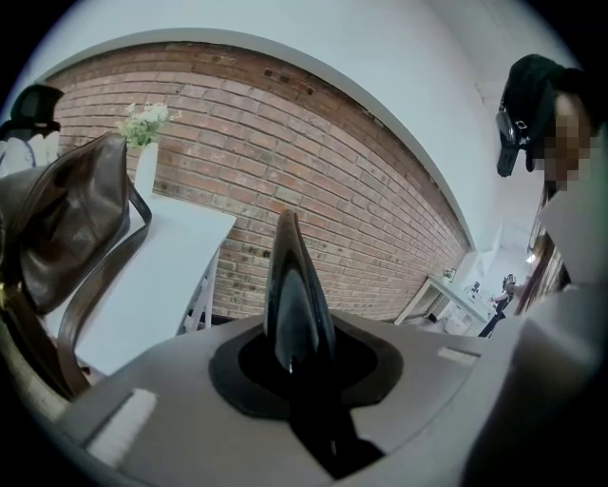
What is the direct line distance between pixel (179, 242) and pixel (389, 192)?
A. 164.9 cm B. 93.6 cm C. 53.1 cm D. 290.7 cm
B.
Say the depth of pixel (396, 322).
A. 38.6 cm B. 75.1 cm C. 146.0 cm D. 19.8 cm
C.
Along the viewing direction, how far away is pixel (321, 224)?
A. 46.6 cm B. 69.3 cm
B.
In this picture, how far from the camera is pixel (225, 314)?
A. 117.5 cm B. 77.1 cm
B.
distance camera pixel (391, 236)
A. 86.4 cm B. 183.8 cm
A.
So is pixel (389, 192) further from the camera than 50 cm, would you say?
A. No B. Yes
B.
